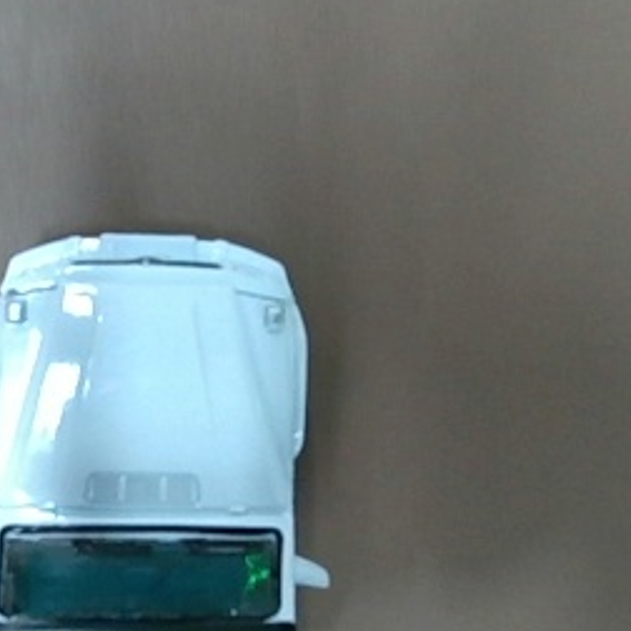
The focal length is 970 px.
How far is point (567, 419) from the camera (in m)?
0.184
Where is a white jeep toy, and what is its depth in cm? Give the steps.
Pixel: (136, 444)
Edge pixels: (135, 236), (139, 621)
Size in the image = √((139 - 135)² + (621 - 236)²) = 385 px
Actual size ≈ 5.7 cm
Depth = focal length · actual size / size in the image = 970 · 5.7 / 385 = 14.4 cm
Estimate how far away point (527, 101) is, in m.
0.175
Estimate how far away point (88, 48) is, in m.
0.168
